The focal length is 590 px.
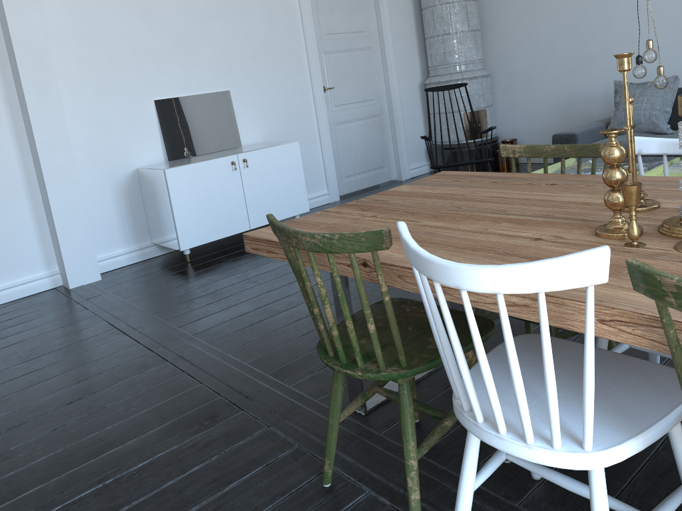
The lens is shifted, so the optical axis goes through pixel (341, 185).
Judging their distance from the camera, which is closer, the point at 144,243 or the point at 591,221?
the point at 591,221

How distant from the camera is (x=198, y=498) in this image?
1756mm

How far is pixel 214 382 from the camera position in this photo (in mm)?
2457

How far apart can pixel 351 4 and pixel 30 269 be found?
12.7 feet

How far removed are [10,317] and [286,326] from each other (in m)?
2.00

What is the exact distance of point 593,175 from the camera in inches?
78.8

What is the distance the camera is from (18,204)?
412 centimetres

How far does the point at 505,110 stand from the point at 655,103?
6.49 feet

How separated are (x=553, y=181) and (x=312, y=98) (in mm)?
3941

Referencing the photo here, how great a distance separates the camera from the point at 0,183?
4.04 metres

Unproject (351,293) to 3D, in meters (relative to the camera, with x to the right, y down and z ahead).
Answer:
(0.06, 0.60, 3.28)

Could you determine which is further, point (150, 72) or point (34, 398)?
point (150, 72)

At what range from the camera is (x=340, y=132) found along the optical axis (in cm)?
604

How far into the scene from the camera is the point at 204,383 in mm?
2465

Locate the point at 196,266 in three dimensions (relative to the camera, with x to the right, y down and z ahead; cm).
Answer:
(-106, 59, 430)

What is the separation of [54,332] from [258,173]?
6.28 ft

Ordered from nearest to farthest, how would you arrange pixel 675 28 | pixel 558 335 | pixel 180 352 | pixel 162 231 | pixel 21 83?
pixel 558 335 → pixel 180 352 → pixel 21 83 → pixel 162 231 → pixel 675 28

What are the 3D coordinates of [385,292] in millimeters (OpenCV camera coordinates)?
(104, 247, 1357)

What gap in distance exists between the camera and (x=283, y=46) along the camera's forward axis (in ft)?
18.0

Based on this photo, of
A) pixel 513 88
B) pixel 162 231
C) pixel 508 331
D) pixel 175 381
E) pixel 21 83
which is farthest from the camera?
pixel 513 88

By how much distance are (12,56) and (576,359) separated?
13.1 ft

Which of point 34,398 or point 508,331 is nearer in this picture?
point 508,331

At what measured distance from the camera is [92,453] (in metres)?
2.07
